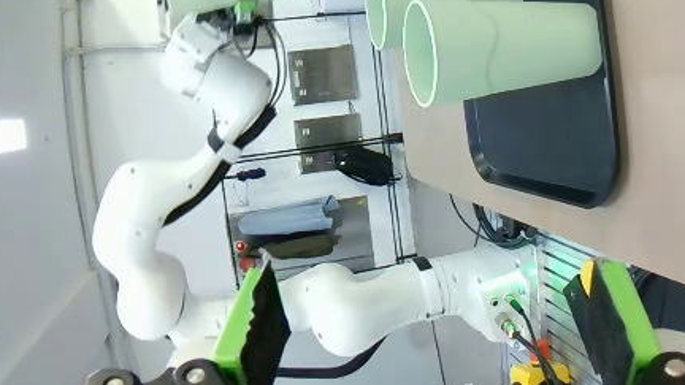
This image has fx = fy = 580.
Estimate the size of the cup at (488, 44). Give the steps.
Real span ≈ 16.9 cm
Opposite edges: (404, 56), (597, 29)
Apparent span = √((597 - 404)² + (56 - 29)²) = 195 px
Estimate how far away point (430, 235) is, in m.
4.128
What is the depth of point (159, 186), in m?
0.860
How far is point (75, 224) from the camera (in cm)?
340.2
